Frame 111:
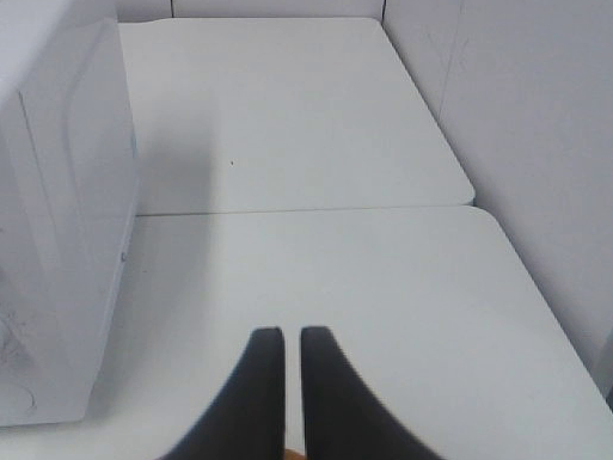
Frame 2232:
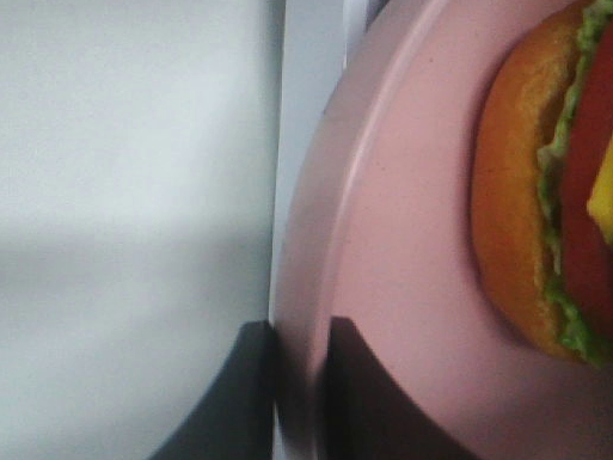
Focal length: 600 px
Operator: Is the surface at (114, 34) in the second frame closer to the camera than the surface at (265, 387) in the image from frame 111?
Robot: No
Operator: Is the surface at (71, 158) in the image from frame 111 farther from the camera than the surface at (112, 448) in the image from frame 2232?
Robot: Yes
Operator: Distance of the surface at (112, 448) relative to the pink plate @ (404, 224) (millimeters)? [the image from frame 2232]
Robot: 115 mm
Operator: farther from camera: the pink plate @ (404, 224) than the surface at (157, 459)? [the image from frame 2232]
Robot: Yes
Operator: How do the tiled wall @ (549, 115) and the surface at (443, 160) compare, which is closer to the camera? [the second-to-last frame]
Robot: The tiled wall @ (549, 115)
